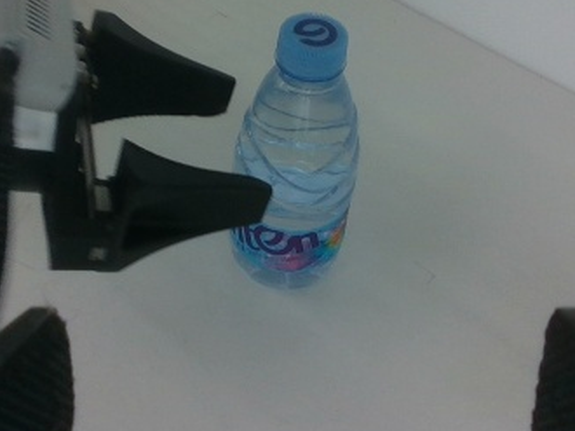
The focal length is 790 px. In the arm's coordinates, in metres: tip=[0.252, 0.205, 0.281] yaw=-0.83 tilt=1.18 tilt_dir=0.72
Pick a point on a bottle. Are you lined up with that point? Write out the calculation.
Bottle: at (300, 168)
Spot straight below the gripper: below the picture
Offset right in the picture ≈ 0.016 m
Offset up in the picture ≈ 0.194 m
Picture right, in the arm's axes = (cos(yaw), sin(yaw)) = (cos(-0.83), sin(-0.83)) = (0.675, -0.738)
Picture up, in the arm's axes = (-sin(yaw), cos(yaw)) = (0.738, 0.675)
Move = offset right * picture right + offset up * picture up = 0.016 * (0.675, -0.738) + 0.194 * (0.738, 0.675) = (0.154, 0.119) m
New position = tip + move = (0.252, 0.205) + (0.154, 0.119) = (0.406, 0.324) m
Length of the move = sqrt(0.154^2 + 0.119^2) = 0.195 m
Lined up (within 0.02 m)? 0.195 >= 0.02, so no
